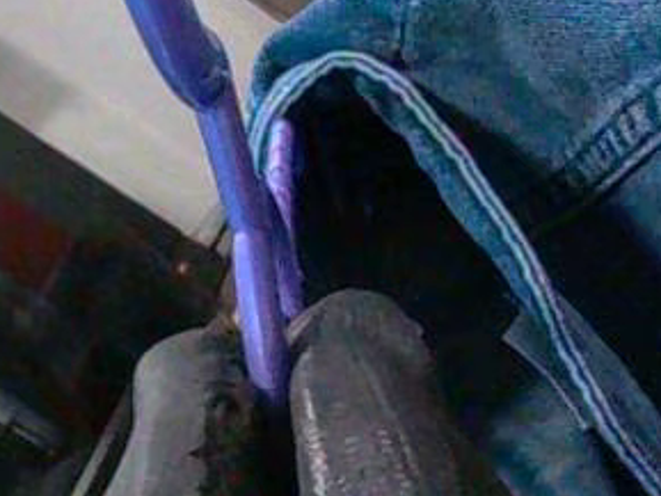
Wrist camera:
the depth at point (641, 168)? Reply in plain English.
Maybe 14.7 centimetres.

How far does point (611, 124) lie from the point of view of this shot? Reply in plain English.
The camera is 14.6 centimetres from point (611, 124).

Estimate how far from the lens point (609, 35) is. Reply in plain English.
About 14.5 centimetres.

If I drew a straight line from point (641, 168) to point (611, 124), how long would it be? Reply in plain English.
Roughly 0.8 centimetres in a straight line.

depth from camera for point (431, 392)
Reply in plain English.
Somewhere near 7.7 centimetres.

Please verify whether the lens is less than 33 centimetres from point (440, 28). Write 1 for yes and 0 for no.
1

